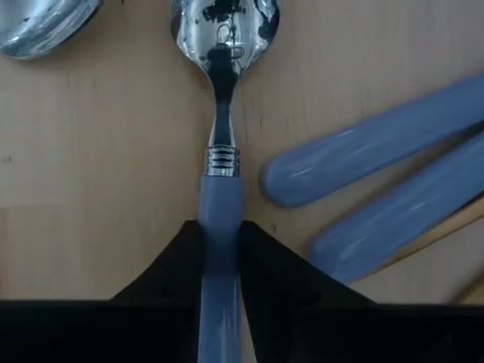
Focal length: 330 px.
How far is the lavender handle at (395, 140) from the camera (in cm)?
8.2
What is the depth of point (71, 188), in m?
0.088
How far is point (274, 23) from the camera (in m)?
0.084
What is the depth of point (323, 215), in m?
0.089
